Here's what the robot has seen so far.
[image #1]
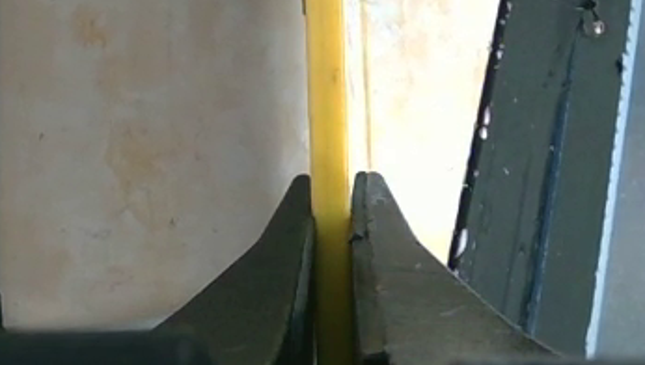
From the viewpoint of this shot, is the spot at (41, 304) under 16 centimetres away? No
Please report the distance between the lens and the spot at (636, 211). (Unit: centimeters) 51.0 centimetres from the camera.
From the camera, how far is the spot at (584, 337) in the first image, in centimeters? It's about 46.6 centimetres away.
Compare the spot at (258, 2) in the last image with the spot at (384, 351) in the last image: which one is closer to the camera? The spot at (384, 351) in the last image sits closer.
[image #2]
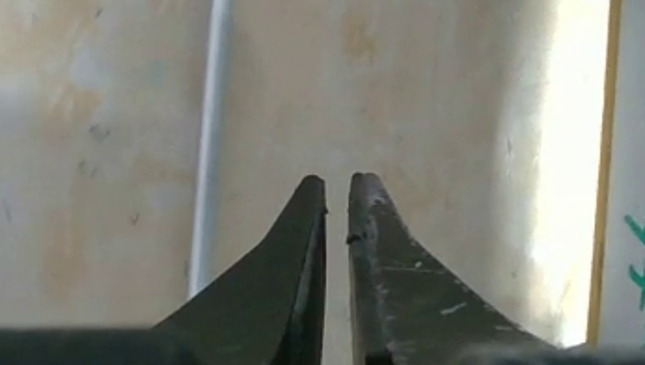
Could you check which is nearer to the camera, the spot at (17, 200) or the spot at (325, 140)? The spot at (17, 200) sits closer.
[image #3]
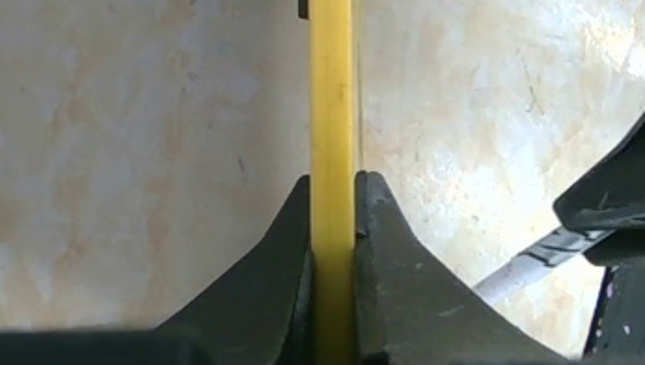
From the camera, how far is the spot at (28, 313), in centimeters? Depth: 27.1 centimetres.
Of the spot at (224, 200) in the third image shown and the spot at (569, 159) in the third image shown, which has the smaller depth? The spot at (224, 200) in the third image shown, it seems.
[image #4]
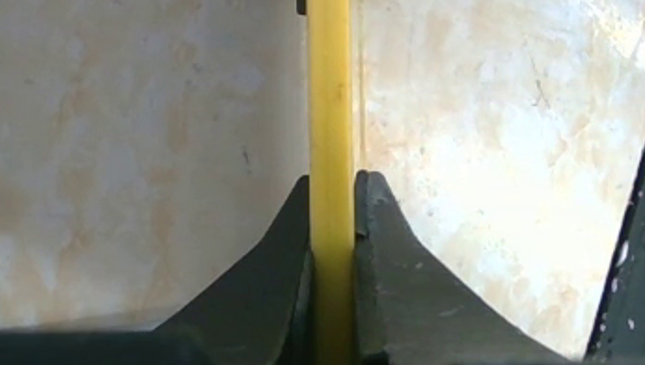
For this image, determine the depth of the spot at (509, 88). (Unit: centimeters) Its depth is about 39.4 centimetres.
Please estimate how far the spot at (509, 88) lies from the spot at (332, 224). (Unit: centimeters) It's about 30.4 centimetres.
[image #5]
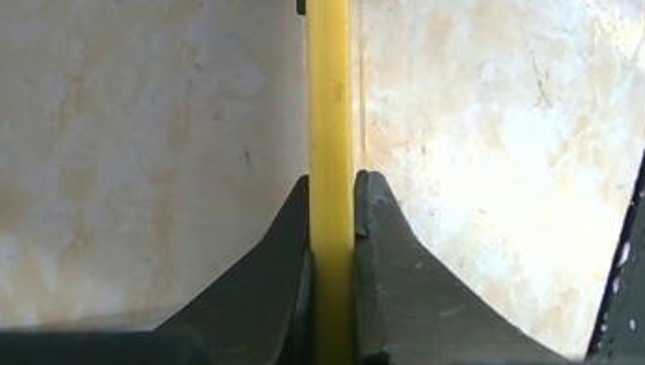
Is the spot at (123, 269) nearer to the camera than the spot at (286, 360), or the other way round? Pretty sure it's the spot at (286, 360).
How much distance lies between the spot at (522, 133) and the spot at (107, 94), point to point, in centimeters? 21.3 centimetres or so.
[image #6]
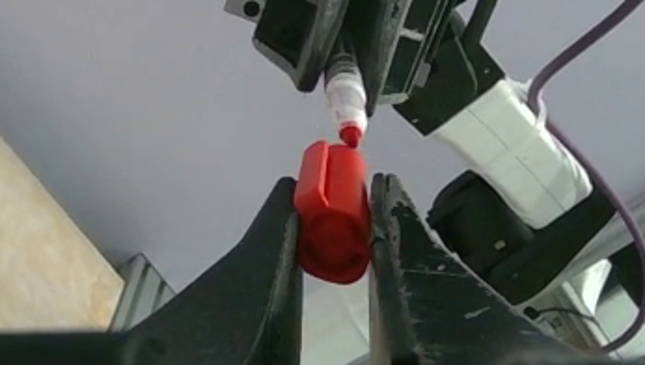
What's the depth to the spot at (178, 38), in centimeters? 88.1 centimetres from the camera.
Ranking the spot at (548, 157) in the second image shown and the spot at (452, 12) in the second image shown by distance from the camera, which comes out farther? the spot at (548, 157) in the second image shown
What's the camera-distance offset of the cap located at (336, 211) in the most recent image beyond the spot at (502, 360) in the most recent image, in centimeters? About 5.4 centimetres further away.
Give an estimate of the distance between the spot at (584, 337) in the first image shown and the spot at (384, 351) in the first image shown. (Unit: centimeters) 42.3 centimetres
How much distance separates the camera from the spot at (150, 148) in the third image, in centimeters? I'd estimate 29.2 centimetres.
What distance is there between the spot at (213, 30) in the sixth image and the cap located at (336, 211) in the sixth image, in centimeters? Roughly 78.2 centimetres in a straight line.
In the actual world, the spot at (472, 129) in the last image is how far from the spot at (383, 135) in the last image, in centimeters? About 42.9 centimetres, straight-line.
